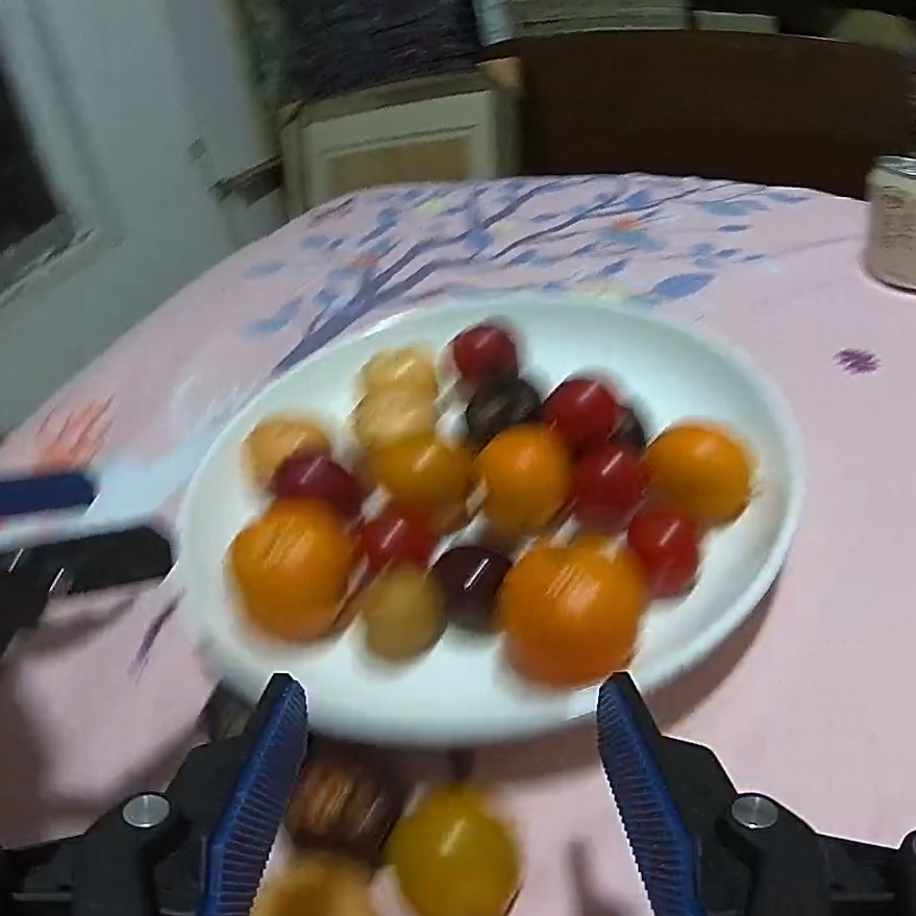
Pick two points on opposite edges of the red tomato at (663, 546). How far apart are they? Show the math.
Real span ≈ 2.9 cm
Edge pixels: (663, 510), (663, 596)
Span in pixels = 596 - 510 = 86 px
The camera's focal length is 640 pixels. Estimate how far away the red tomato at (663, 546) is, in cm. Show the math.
Distance = focal length · real span / span in pixels = 640 · 2.9 / 86 = 21.6 cm
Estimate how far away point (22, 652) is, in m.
0.263
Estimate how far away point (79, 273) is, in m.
1.177
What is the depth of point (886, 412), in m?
0.272
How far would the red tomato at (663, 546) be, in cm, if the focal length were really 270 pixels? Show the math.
Distance = focal length · real span / span in pixels = 270 · 2.9 / 86 = 9.1 cm
